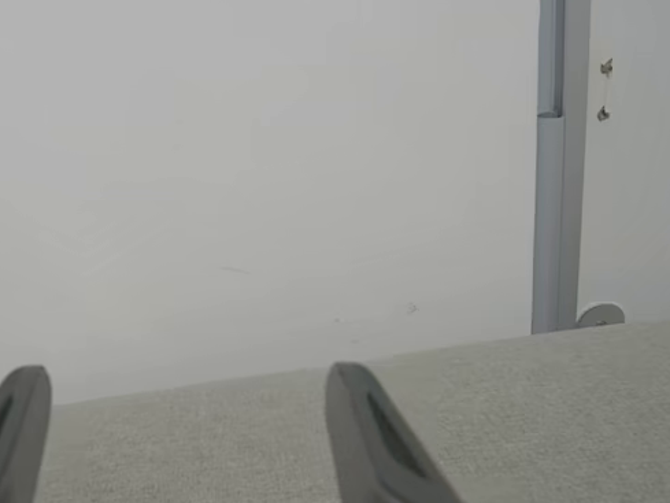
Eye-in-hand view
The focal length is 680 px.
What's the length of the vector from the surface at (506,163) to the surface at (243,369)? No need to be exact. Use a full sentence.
distance from the surface at (506,163) to the surface at (243,369) is roughly 28 centimeters

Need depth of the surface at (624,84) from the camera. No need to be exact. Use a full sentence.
Looking through the camera, the surface at (624,84) is about 65 centimeters away.

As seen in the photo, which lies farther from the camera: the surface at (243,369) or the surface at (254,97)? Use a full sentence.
Measured from the camera, the farther of the surface at (243,369) and the surface at (254,97) is the surface at (243,369).

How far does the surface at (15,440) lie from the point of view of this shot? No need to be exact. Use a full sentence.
The z-distance from the camera to the surface at (15,440) is 8 centimeters.

